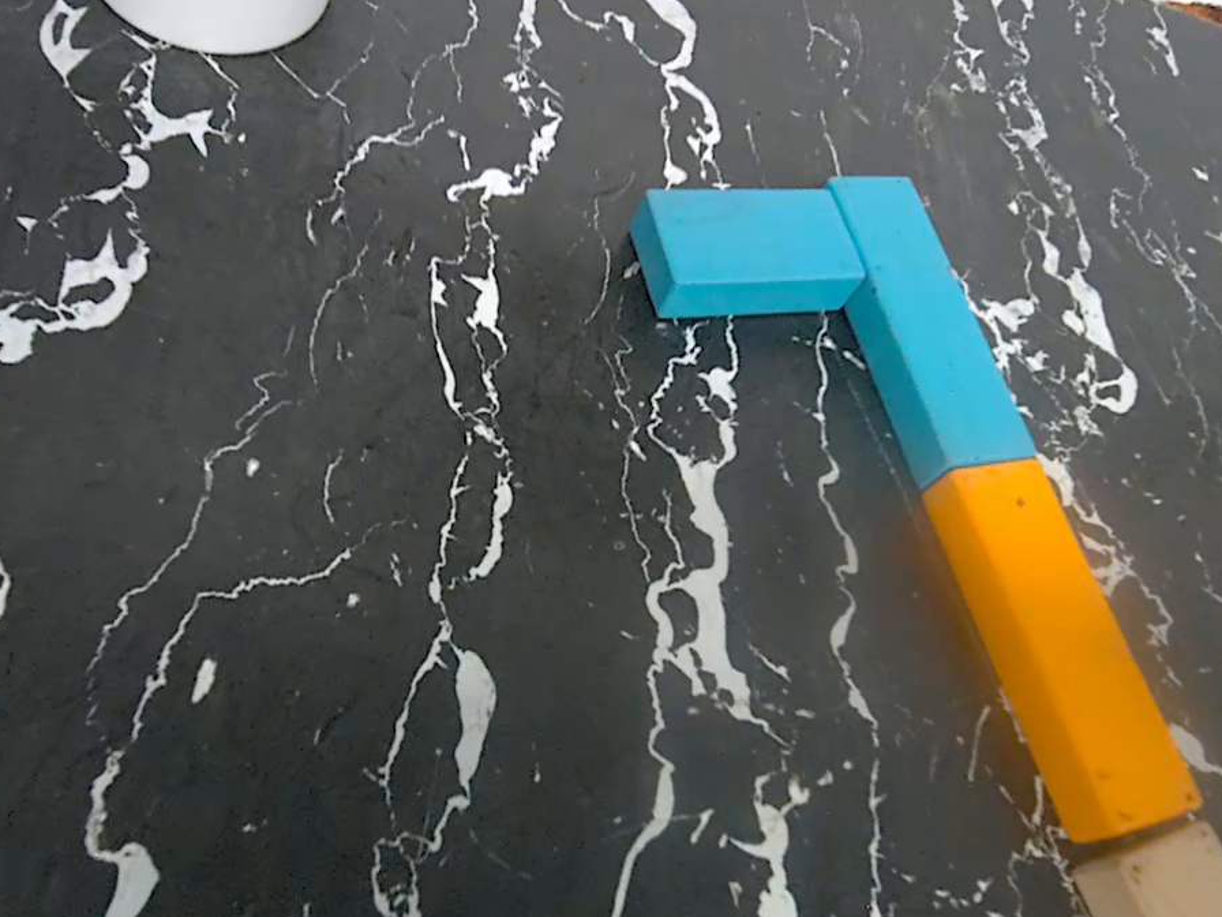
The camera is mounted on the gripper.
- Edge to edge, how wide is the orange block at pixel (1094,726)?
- 3.1 cm
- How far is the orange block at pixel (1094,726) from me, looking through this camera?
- 20.9 cm
